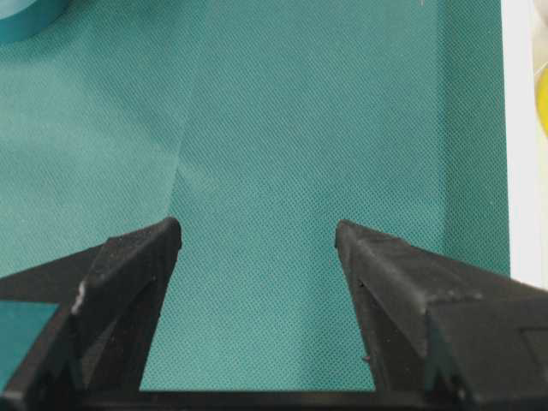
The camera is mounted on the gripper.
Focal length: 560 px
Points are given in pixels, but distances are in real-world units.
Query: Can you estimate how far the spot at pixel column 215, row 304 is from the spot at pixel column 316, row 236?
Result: The spot at pixel column 316, row 236 and the spot at pixel column 215, row 304 are 5.1 centimetres apart.
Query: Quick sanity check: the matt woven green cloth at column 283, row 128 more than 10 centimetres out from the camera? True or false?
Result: true
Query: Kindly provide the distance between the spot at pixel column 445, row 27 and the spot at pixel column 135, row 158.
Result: Taking depth into account, the spot at pixel column 445, row 27 and the spot at pixel column 135, row 158 are 15.3 centimetres apart.
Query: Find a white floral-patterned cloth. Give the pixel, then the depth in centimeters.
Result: I don't see a white floral-patterned cloth.
